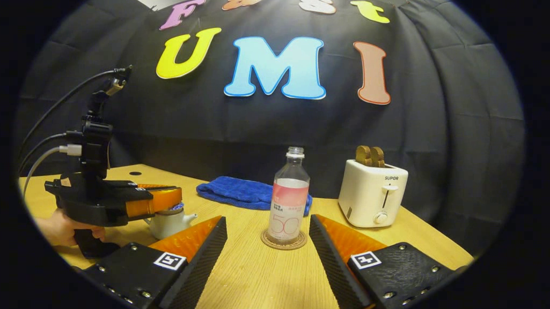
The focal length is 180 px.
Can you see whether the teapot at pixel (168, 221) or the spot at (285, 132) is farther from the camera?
the spot at (285, 132)

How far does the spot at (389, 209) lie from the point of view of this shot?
12.0 inches

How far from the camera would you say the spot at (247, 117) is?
22.1 inches

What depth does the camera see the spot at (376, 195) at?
12.3 inches

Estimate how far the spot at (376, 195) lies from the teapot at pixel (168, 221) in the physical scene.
15.7 inches

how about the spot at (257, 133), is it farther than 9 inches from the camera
yes

